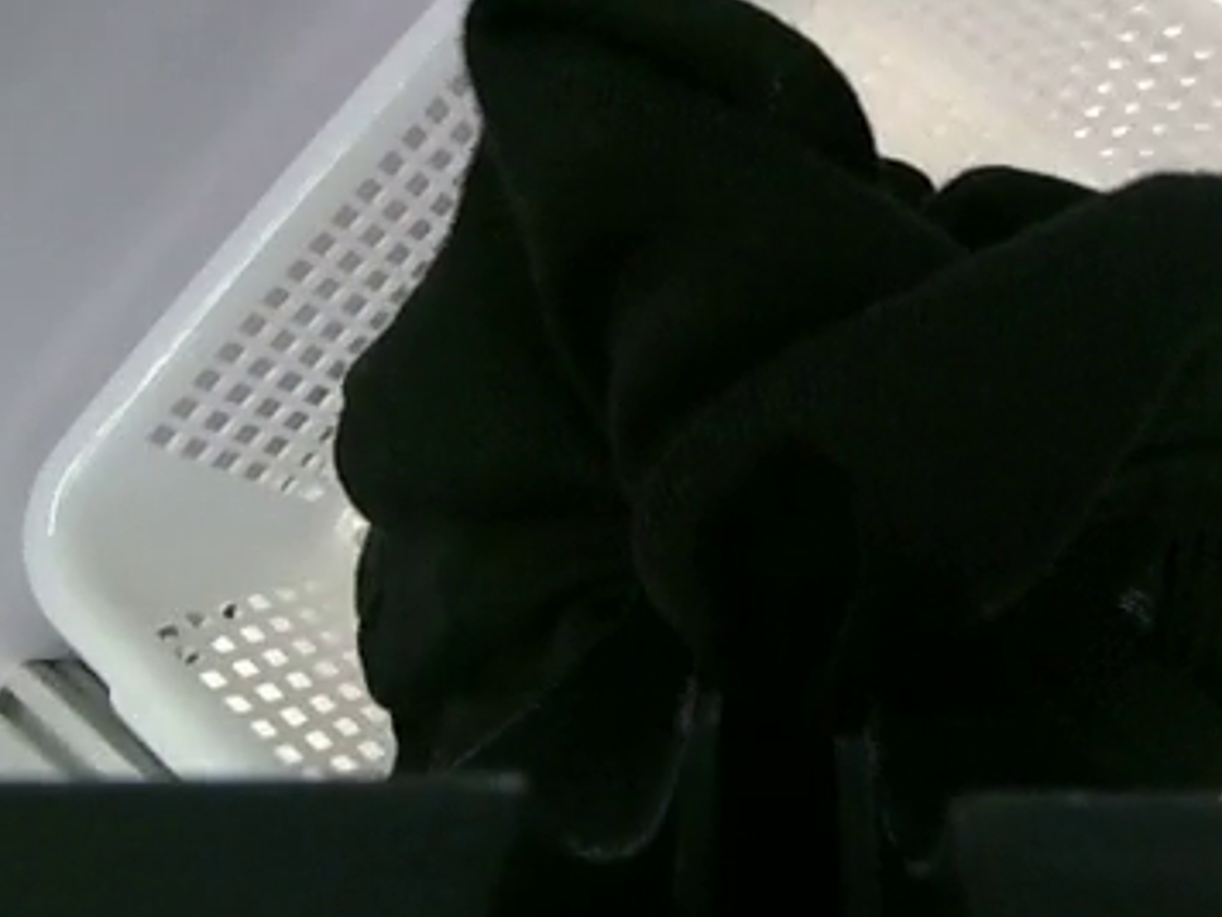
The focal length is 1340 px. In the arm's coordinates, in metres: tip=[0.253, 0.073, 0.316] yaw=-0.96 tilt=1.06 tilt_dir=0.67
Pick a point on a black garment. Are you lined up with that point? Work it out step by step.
Black garment: at (798, 427)
Spot straight below the gripper: (798, 543)
Offset right in the picture ≈ 0.004 m
Offset up in the picture ≈ 0.008 m
Picture right, in the arm's axes = (cos(yaw), sin(yaw)) = (cos(-0.96), sin(-0.96)) = (0.574, -0.819)
Picture up, in the arm's axes = (-sin(yaw), cos(yaw)) = (0.819, 0.574)
Move = offset right × picture right + offset up × picture up = 0.004 × (0.574, -0.819) + 0.008 × (0.819, 0.574) = (0.009, 0.001) m
Target = tip + move = (0.253, 0.073) + (0.009, 0.001) = (0.262, 0.074) m
Length of the move = √(0.009² + 0.001²) = 0.009 m
Lined up (within 0.02 m)? 0.009 < 0.02, so yes
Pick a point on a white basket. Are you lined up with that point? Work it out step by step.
White basket: at (1021, 12)
Spot straight below the gripper: (798, 543)
Offset right in the picture ≈ 0.044 m
Offset up in the picture ≈ 0.190 m
Picture right, in the arm's axes = (cos(yaw), sin(yaw)) = (cos(-0.96), sin(-0.96)) = (0.574, -0.819)
Picture up, in the arm's axes = (-sin(yaw), cos(yaw)) = (0.819, 0.574)
Move = offset right × picture right + offset up × picture up = 0.044 × (0.574, -0.819) + 0.190 × (0.819, 0.574) = (0.181, 0.073) m
Target = tip + move = (0.253, 0.073) + (0.181, 0.073) = (0.434, 0.146) m
Length of the move = √(0.181² + 0.073²) = 0.195 m
Lined up (within 0.02 m)? 0.195 ≥ 0.02, so no
